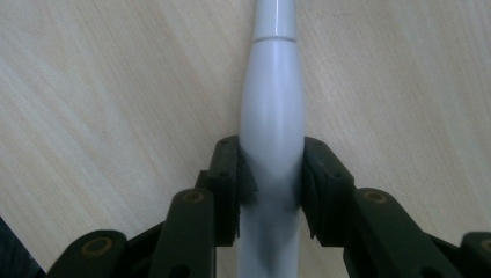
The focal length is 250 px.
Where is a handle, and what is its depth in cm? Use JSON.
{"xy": [272, 110], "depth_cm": 7.9}
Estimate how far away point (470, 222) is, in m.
0.12
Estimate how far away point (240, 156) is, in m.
0.09
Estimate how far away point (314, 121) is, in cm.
11.1
